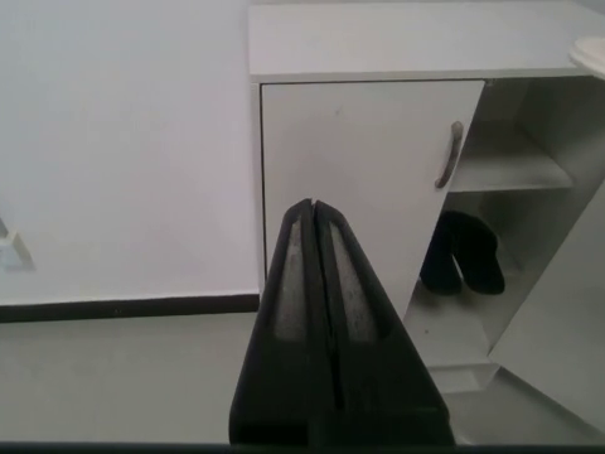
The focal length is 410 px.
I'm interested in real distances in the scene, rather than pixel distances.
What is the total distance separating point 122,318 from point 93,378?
0.170 meters

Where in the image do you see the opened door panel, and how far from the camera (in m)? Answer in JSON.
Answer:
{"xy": [596, 314], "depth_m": 0.700}

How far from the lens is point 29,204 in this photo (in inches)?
32.53

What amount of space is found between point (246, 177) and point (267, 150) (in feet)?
1.181

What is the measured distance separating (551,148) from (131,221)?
2.678 ft

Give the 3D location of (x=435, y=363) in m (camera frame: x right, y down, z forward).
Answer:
(0.281, 0.292, 0.892)

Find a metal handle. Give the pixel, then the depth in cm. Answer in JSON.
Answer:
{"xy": [454, 154], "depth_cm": 51.3}

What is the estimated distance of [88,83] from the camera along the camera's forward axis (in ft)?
2.243

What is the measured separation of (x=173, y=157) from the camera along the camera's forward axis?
31.12 inches

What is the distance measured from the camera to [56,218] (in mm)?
857

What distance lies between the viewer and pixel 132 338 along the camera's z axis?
1042mm

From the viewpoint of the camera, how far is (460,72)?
1.467 feet

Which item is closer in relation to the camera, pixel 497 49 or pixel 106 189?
pixel 497 49

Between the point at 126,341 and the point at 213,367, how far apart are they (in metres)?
0.242

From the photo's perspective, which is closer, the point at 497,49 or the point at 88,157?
the point at 497,49

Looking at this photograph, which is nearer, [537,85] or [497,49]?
[497,49]

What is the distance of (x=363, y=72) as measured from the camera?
1.405 feet

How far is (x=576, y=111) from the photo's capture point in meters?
0.661

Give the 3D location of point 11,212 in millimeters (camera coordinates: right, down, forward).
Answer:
(-611, -30, 834)
